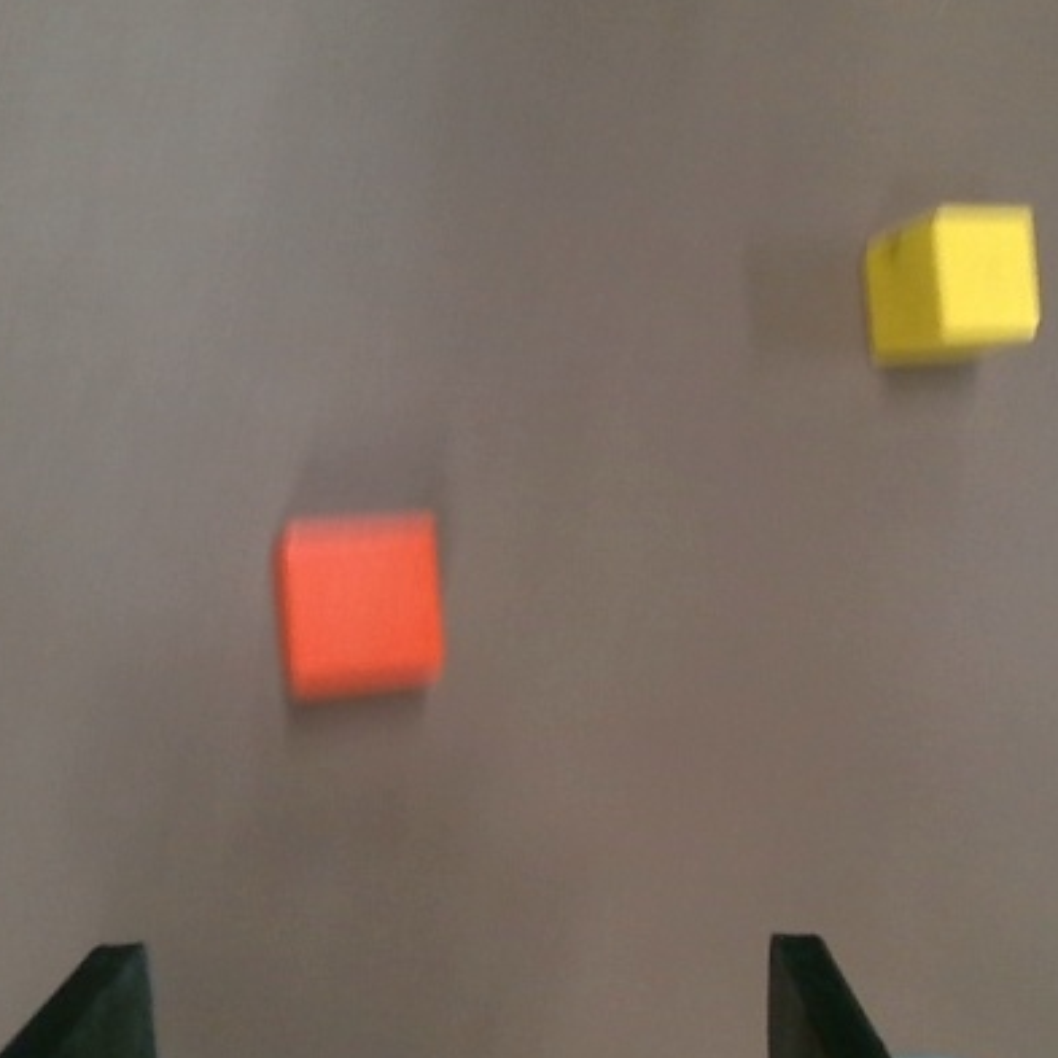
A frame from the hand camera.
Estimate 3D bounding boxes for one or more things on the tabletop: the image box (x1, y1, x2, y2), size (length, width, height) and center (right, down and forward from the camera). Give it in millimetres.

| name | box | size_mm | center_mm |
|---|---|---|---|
| yellow cube | [864, 205, 1039, 366] | [59, 50, 48] | [175, -100, 442] |

